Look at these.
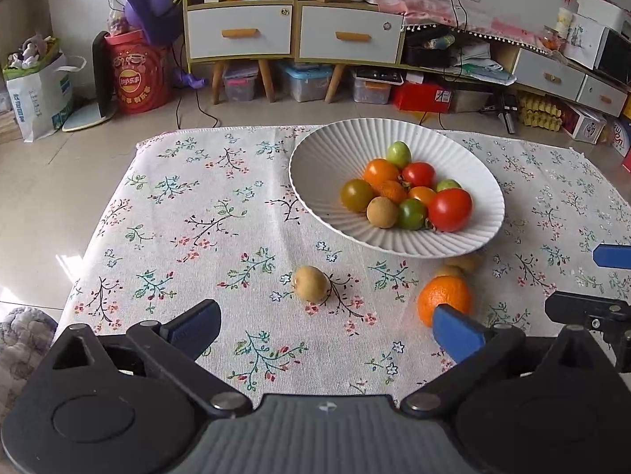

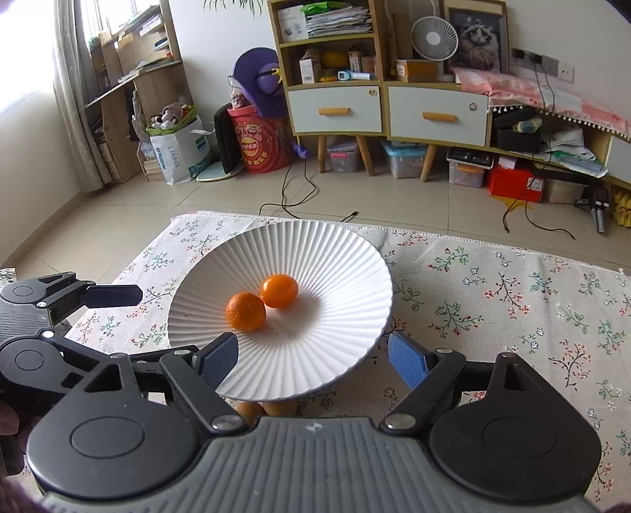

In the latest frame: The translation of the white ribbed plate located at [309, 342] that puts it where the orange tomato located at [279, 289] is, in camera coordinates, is 2.9 centimeters to the left, 4.4 centimeters up and 2.8 centimeters forward.
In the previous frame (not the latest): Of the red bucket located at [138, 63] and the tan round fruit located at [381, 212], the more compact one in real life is the tan round fruit.
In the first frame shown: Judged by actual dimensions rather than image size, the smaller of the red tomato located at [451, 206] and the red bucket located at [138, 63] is the red tomato.
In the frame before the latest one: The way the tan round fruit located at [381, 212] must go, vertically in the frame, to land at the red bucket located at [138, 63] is up.
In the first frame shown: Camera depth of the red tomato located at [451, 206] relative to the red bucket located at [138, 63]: closer.
